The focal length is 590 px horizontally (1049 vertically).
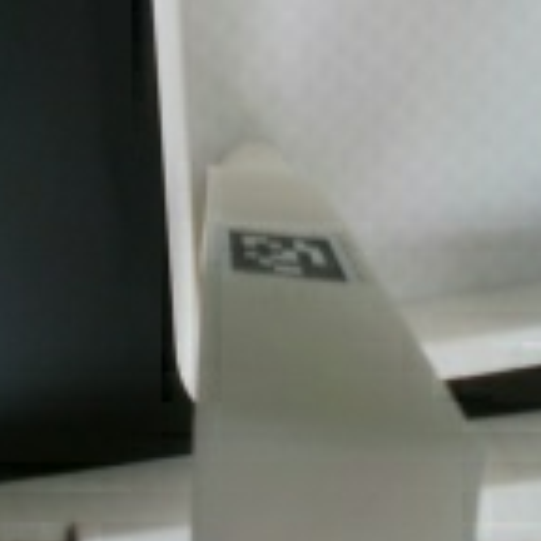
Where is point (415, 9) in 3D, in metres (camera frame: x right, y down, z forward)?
(0.046, -0.047, 0.195)

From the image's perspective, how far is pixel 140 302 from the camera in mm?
201

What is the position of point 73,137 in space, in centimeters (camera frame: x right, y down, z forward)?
(-6.5, -2.5, 19.1)

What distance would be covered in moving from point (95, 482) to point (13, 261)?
0.05 meters

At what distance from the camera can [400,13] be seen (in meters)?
0.19

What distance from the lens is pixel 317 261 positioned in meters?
0.12

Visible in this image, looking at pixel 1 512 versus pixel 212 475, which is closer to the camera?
pixel 212 475

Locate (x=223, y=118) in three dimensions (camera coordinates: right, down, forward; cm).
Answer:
(-1.5, -2.8, 19.2)

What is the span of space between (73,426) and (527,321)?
15.2 cm

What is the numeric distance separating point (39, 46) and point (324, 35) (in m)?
0.09

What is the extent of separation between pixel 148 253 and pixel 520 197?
0.412 ft

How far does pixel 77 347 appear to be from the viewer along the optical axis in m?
0.20

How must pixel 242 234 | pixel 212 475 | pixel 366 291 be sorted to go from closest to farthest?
pixel 212 475, pixel 366 291, pixel 242 234

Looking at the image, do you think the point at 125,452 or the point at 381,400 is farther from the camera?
the point at 125,452

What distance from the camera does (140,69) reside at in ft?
0.63

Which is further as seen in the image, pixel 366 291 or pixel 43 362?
pixel 43 362

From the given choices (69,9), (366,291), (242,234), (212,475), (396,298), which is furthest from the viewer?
(396,298)

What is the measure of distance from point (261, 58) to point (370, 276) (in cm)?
9.3

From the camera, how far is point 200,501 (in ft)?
0.22

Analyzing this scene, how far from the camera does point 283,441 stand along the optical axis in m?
0.07

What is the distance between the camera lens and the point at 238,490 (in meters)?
0.07

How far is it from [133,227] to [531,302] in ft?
0.43

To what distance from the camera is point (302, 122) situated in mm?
195
